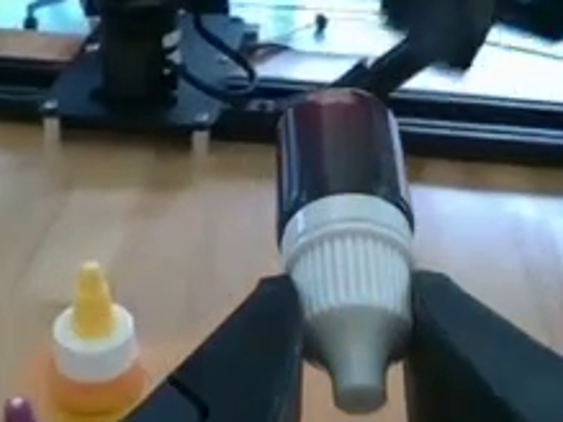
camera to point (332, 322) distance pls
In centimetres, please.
Roughly 9.8 centimetres from the viewpoint.
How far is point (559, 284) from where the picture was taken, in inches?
19.3 inches from the camera.
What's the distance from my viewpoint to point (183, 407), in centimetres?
About 6.9 centimetres.
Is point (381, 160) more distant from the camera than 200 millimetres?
no
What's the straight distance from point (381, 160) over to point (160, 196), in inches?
Approximately 16.9 inches.
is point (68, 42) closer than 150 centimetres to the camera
yes
